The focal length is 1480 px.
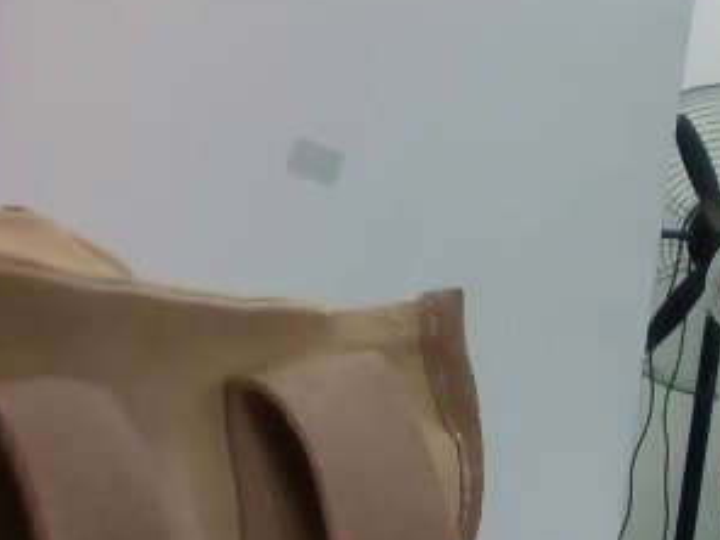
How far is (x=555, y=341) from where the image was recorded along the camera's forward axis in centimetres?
86.0

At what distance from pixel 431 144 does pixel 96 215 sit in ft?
0.679

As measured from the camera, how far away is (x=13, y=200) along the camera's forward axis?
36.29 inches

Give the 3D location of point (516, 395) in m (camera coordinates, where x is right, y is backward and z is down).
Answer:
(0.092, -0.865, 0.074)

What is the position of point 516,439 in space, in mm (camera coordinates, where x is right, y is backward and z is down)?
(92, -867, 100)

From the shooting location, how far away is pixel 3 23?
919 mm

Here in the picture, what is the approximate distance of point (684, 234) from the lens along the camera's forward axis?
8.582 feet

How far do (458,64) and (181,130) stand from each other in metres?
0.169

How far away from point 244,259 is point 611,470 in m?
0.252

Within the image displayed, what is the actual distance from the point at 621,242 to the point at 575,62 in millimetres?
106

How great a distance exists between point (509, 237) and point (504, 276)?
2.3 centimetres

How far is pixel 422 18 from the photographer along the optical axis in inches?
33.95

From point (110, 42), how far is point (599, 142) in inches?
11.54

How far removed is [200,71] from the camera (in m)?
0.893

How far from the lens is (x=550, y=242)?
0.856 m

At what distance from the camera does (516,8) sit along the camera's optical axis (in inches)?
33.49

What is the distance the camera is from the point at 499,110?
0.856 metres

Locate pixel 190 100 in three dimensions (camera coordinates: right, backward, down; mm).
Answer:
(-98, -895, -98)
